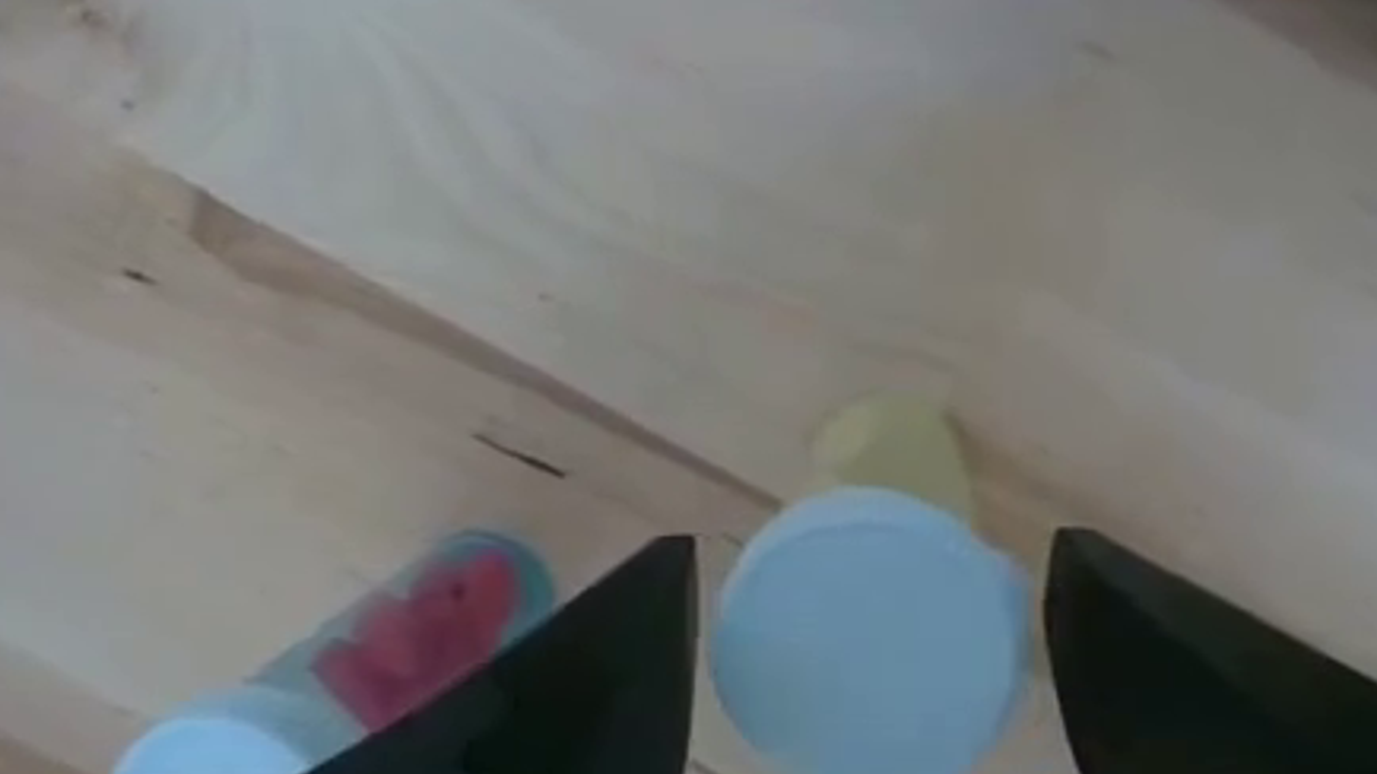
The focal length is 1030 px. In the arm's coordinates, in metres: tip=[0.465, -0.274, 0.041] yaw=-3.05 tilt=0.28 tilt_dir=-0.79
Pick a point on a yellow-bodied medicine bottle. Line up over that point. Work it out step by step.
Yellow-bodied medicine bottle: at (870, 632)
Going straight down, the gripper lands at: (871, 576)
Offset right in the image ≈ 0.002 m
Offset up in the image ≈ 0.003 m
Image right, in the arm's axes = (cos(yaw), sin(yaw)) = (cos(-3.05), sin(-3.05)) = (-0.996, -0.091)
Image up, in the arm's axes = (-sin(yaw), cos(yaw)) = (0.091, -0.996)
Move = offset right × image right + offset up × image up = 0.002 × (-0.996, -0.091) + 0.003 × (0.091, -0.996) = (-0.002, -0.003) m
Goal = tip + move = (0.465, -0.274) + (-0.002, -0.003) = (0.463, -0.277) m
Length of the move = √((-0.002)² + (-0.003)²) = 0.004 m
Lined up before the move (within 0.02 m)? 0.004 < 0.02, so yes
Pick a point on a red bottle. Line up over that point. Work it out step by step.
Red bottle: at (372, 658)
Going straight down, the gripper lands at: (871, 576)
Offset right in the image ≈ -0.054 m
Offset up in the image ≈ -0.010 m
Image right, in the arm's axes = (cos(yaw), sin(yaw)) = (cos(-3.05), sin(-3.05)) = (-0.996, -0.091)
Image up, in the arm's axes = (-sin(yaw), cos(yaw)) = (0.091, -0.996)
Move = offset right × image right + offset up × image up = -0.054 × (-0.996, -0.091) + (-0.010) × (0.091, -0.996) = (0.053, 0.015) m
Goal = tip + move = (0.465, -0.274) + (0.053, 0.015) = (0.518, -0.259) m
Length of the move = √(0.053² + 0.015²) = 0.055 m
Lined up before the move (within 0.02 m)? 0.055 ≥ 0.02, so no
